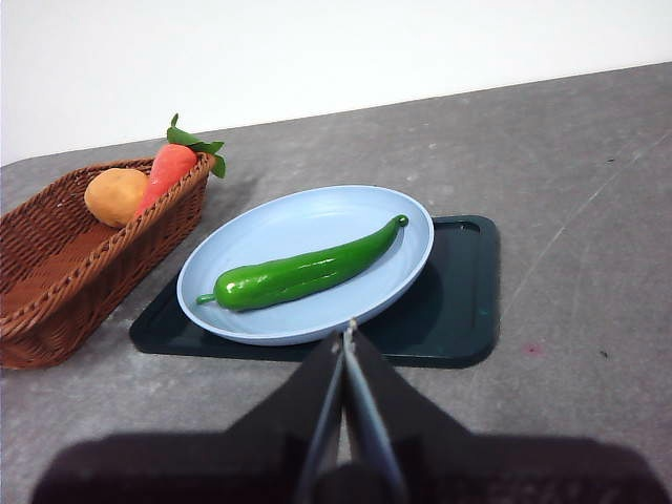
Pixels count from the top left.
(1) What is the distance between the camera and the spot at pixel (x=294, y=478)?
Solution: 6.7 cm.
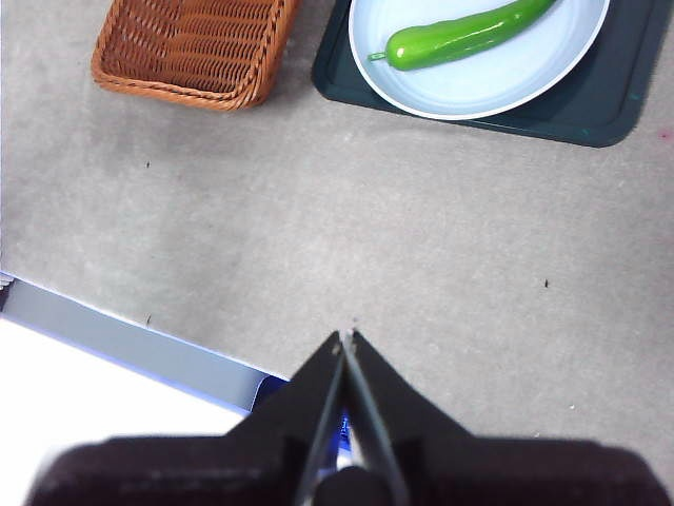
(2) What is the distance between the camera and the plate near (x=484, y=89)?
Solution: 38.2 cm.
